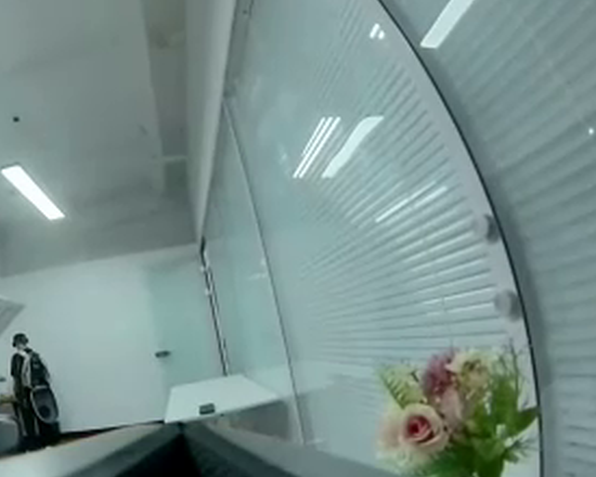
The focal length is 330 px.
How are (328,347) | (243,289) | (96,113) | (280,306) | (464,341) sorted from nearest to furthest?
(464,341)
(328,347)
(280,306)
(243,289)
(96,113)

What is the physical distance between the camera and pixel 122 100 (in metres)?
2.769

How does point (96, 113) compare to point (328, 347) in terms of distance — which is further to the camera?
point (96, 113)

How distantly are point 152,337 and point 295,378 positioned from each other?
132.94 inches

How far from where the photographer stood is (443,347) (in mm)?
590

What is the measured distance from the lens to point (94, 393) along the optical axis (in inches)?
139.07

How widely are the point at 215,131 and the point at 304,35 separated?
1.369 m

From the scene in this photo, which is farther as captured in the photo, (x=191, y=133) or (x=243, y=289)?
(x=191, y=133)

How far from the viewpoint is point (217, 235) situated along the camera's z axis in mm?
2899

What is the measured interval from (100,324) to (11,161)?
2.480 m

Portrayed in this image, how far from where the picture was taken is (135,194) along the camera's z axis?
448.9 cm

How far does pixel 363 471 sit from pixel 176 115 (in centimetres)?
381.7

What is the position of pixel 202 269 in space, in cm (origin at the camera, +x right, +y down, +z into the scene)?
(-135.1, 45.2, 455.6)

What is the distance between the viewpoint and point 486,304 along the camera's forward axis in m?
0.498

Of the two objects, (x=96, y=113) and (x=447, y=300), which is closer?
(x=447, y=300)

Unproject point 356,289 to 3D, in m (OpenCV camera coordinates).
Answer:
(0.152, 0.128, 0.860)

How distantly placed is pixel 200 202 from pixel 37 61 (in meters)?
2.113

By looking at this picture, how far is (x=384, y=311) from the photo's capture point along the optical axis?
75.6 cm

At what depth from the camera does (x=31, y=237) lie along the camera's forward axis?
12.564 ft

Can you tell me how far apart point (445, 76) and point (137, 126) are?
3.488 metres

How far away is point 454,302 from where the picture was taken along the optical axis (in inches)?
22.10

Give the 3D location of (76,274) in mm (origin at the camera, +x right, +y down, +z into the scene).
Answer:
(-3122, 494, 3924)

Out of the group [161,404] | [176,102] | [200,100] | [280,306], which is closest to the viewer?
[280,306]
